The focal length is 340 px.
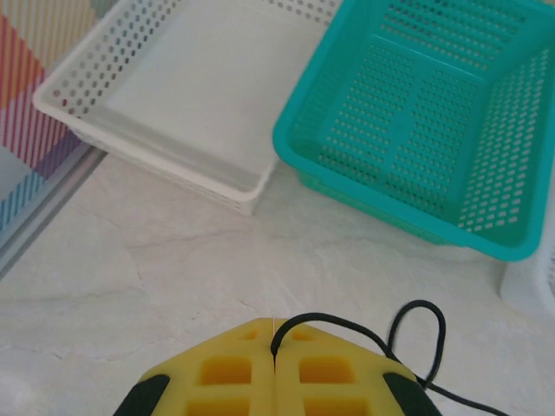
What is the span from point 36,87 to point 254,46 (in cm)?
27.7

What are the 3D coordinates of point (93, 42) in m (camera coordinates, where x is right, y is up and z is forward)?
(-0.198, 0.184, 0.373)

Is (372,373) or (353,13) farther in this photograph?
(353,13)

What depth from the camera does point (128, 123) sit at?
16.75 inches

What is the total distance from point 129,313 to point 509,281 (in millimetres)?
403

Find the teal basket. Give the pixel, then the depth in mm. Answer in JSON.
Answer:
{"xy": [416, 129], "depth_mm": 454}

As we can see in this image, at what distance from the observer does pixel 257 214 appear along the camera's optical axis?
40.0cm

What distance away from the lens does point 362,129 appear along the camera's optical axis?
447mm

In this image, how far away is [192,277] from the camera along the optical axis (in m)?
0.369

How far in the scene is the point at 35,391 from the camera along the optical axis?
320mm

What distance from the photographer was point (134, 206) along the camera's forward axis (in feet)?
1.286

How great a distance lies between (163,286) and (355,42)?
395mm

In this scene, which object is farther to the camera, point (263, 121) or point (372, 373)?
point (263, 121)

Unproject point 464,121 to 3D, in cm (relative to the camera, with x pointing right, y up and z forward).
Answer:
(26.4, 12.0, 46.5)

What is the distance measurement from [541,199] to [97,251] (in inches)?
17.73

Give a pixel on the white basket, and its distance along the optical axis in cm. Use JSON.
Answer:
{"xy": [156, 104], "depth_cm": 43.8}

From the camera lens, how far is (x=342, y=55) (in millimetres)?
424

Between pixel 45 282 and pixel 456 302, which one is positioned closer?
pixel 45 282

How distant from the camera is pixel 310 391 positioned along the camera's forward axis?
0.059 metres
